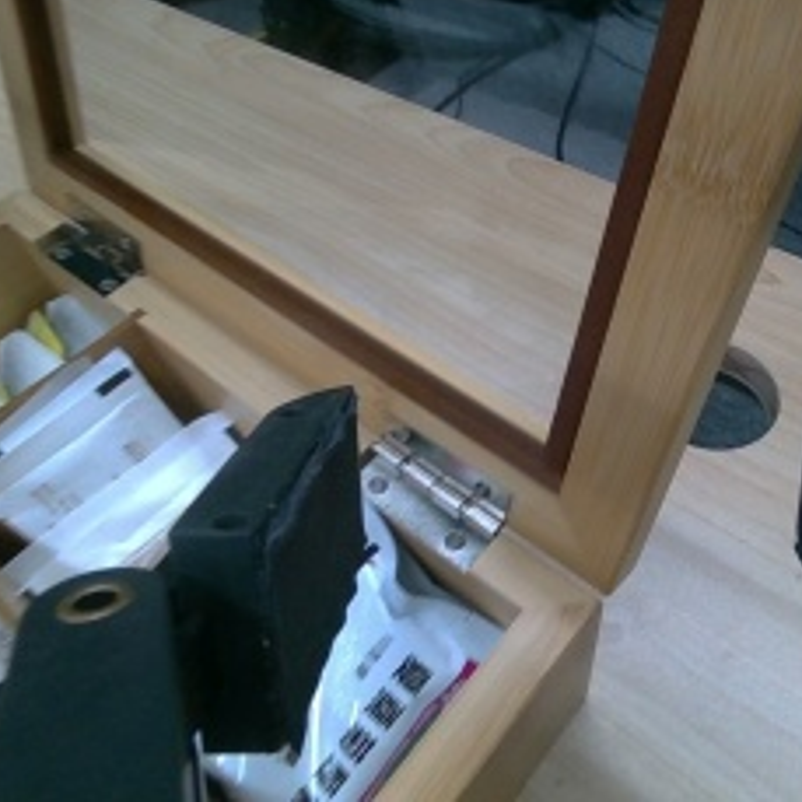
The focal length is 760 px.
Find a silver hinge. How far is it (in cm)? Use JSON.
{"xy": [429, 492], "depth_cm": 17.7}
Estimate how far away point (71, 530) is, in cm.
20.1
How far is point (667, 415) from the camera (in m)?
0.132
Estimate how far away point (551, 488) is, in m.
0.158
